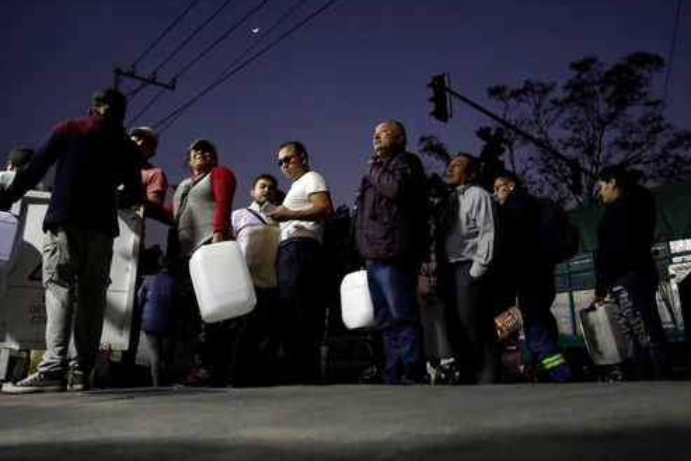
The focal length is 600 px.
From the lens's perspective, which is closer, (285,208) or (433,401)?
(433,401)

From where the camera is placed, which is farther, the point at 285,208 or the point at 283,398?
the point at 285,208

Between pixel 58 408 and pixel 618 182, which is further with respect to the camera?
pixel 618 182

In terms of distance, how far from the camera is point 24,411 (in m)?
2.12

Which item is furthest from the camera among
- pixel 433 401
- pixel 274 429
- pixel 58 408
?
pixel 58 408

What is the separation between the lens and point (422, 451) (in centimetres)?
92

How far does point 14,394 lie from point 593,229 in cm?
834

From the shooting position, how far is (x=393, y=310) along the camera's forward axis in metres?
3.84

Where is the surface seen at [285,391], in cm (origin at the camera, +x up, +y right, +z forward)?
(-70, -25, 269)

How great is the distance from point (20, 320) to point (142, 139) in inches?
62.0

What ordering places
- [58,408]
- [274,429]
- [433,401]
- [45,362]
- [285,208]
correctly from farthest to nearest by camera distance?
[285,208]
[45,362]
[58,408]
[433,401]
[274,429]

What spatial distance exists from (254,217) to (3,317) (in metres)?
1.82

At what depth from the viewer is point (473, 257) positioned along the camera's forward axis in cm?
399

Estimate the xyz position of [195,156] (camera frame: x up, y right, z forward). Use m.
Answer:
(0.57, -1.13, 4.65)

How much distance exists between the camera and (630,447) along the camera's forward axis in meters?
0.83

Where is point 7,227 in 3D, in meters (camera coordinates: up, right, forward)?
(0.03, -2.20, 4.17)

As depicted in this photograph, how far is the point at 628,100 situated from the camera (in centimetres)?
2720

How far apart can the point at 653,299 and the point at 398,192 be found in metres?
1.83

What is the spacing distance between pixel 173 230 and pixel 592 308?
10.4ft

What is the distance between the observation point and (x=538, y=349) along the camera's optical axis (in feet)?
13.6

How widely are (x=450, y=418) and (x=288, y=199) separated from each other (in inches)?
128

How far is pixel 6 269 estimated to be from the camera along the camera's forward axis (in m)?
4.19

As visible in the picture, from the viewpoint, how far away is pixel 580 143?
28136mm
